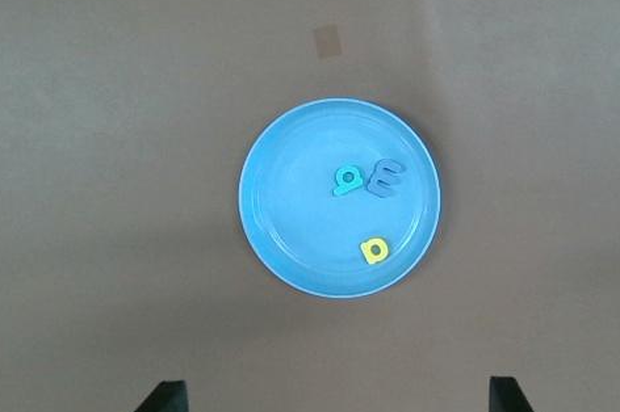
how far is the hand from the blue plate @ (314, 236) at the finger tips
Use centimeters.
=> From the end effector fingertips to the blue plate @ (314, 236) it is 36.4 cm.
